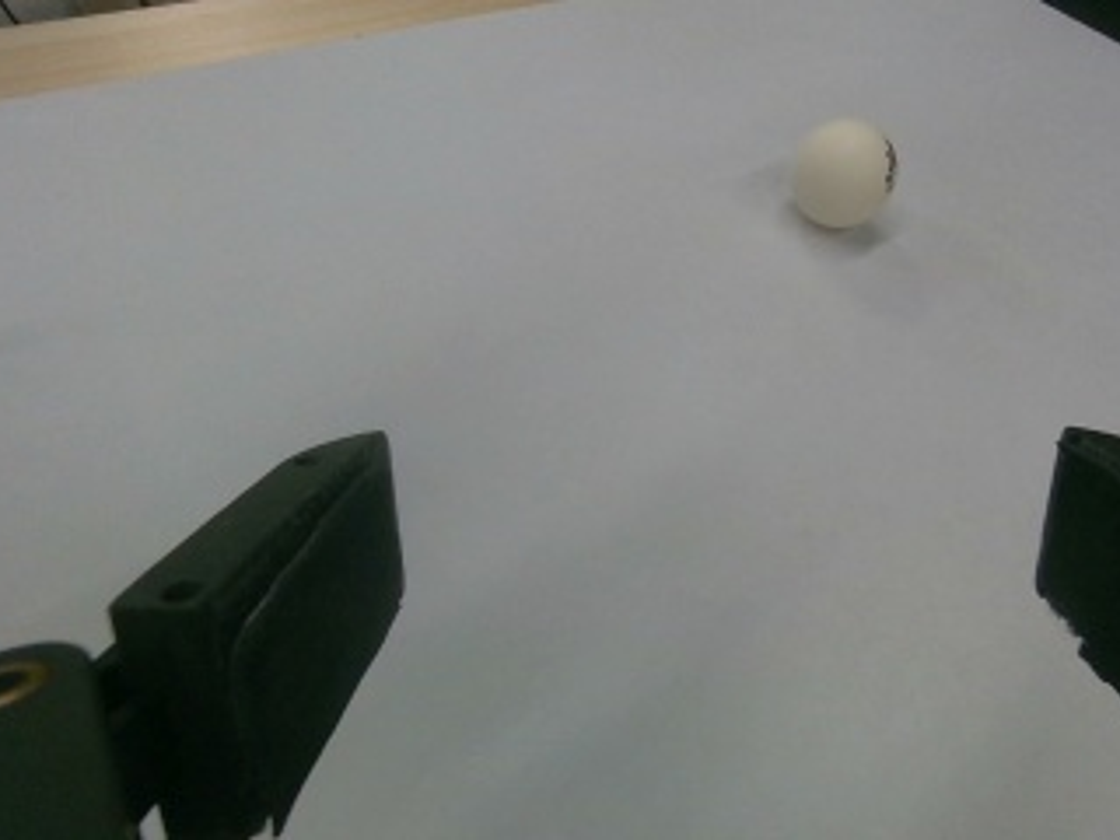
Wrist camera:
gripper aperture needed for the ping-pong ball seen at (x=848, y=155)? Round it. Reply in plain English. 3 cm wide.
Tell me the distance from the viewpoint to the ping-pong ball seen at (x=848, y=155). Round it. Reply in plain English. It's about 27 cm away.
